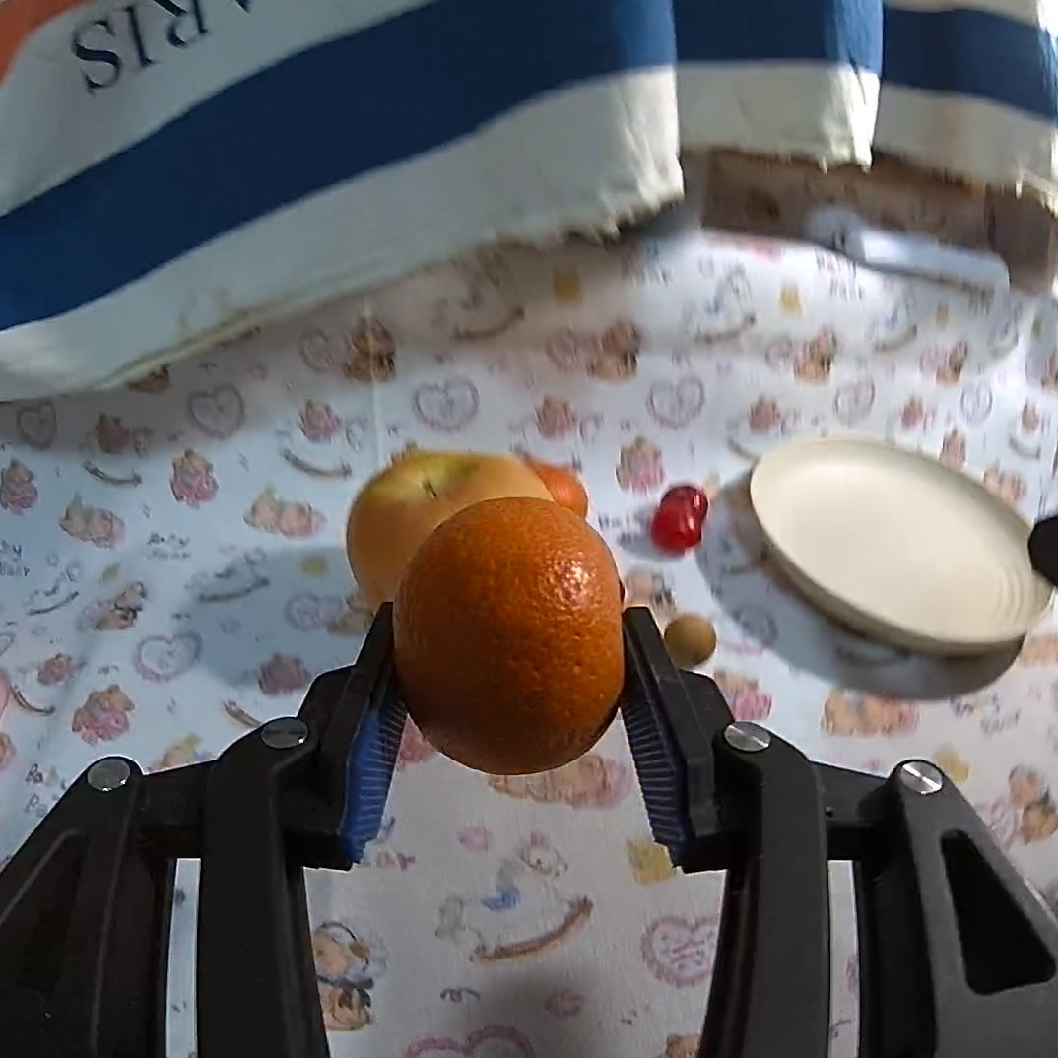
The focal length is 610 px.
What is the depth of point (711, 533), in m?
0.32
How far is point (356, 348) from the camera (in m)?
0.30
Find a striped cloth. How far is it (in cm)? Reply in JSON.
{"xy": [93, 88], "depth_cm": 17.8}
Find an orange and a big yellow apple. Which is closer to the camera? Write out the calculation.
Orange: pixel (508, 604), depth ≈ 8.9 cm
Big yellow apple: pixel (410, 496), depth ≈ 21.7 cm
Compare the depths: 8.9 < 21.7
Closer: orange
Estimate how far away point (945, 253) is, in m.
0.30
